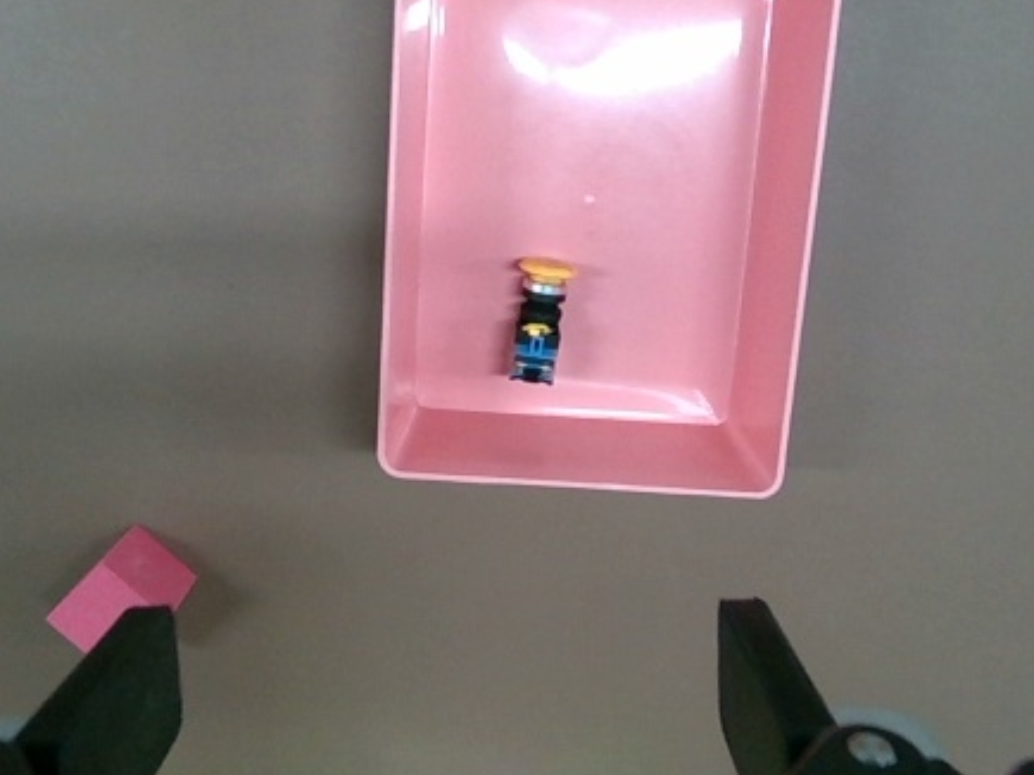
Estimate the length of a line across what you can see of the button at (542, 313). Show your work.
Real span ≈ 7.8 cm
Endpoints: (537, 381), (546, 260)
Span in pixels = √((546 − 537)² + (381 − 260)²) = 121 px
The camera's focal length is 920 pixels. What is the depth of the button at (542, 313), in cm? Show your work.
Depth = focal length × real span / span in pixels = 920 × 7.8 / 121 = 59.3 cm
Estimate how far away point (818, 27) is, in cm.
51.6
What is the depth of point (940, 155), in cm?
60.3
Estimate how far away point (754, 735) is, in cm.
12.7
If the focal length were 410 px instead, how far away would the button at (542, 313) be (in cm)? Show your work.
Depth = focal length × real span / span in pixels = 410 × 7.8 / 121 = 26.4 cm
